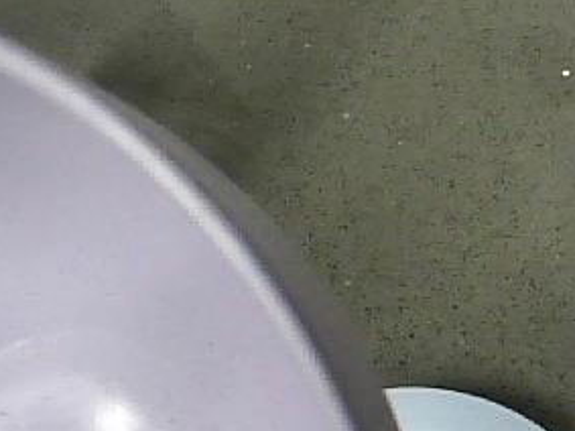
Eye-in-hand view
* **range offset the surface at x=354, y=314 behind the surface at x=15, y=163:** 40.0 cm
* **measured depth of the surface at x=230, y=82:** 69.9 cm
* **the surface at x=476, y=169 depth value:** 56.8 cm
* **the surface at x=15, y=366 camera distance:** 16.6 cm
* **measured depth of the surface at x=525, y=281:** 50.9 cm
